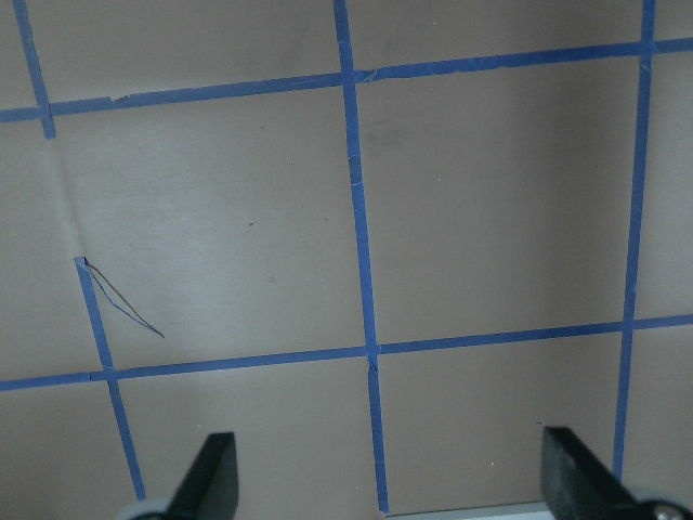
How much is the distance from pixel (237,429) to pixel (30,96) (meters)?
Roughly 0.342 m in a straight line.
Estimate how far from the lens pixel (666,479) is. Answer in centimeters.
It's about 51.6 cm away.
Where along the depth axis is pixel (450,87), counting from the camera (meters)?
Maybe 0.404 m.
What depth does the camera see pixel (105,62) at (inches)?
Roughly 15.5 in.
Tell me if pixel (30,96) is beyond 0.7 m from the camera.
No
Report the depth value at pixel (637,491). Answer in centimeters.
Roughly 51.9 cm.
